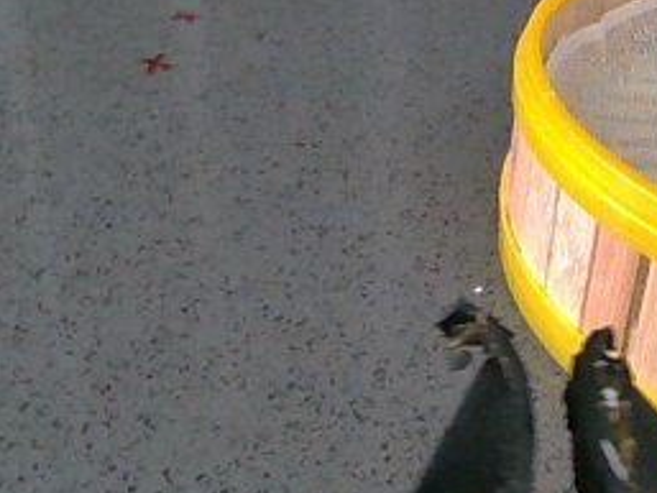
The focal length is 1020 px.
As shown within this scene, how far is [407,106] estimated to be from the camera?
395mm

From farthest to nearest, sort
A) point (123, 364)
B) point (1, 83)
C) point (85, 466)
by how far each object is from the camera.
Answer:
point (1, 83), point (123, 364), point (85, 466)

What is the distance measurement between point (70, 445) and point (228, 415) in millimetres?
38

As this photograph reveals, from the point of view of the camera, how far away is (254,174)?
35.6 cm

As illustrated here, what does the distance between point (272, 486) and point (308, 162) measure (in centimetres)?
14.5

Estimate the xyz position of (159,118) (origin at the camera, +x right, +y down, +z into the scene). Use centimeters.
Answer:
(-6.2, -4.8, 38.9)

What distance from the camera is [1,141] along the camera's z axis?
14.79 inches

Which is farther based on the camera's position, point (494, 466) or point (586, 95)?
point (586, 95)

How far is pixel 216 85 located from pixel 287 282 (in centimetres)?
13.2

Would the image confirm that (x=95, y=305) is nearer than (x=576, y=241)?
No

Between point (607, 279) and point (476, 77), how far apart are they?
186mm

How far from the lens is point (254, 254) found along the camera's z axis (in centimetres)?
31.8

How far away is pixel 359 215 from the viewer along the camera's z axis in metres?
0.334

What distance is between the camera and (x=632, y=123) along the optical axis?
32.2cm

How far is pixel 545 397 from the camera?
0.263 m

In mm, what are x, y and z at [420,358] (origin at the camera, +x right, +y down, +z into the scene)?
(25, 30, 277)

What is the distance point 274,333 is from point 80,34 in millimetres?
219

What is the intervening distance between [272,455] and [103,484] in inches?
1.53

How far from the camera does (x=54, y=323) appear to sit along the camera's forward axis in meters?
0.293

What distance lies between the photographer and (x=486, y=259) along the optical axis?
313mm

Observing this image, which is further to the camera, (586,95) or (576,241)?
(586,95)

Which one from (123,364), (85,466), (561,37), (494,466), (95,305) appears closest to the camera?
(494,466)

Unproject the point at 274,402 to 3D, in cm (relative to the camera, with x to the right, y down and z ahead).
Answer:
(-1.3, 3.9, 26.5)
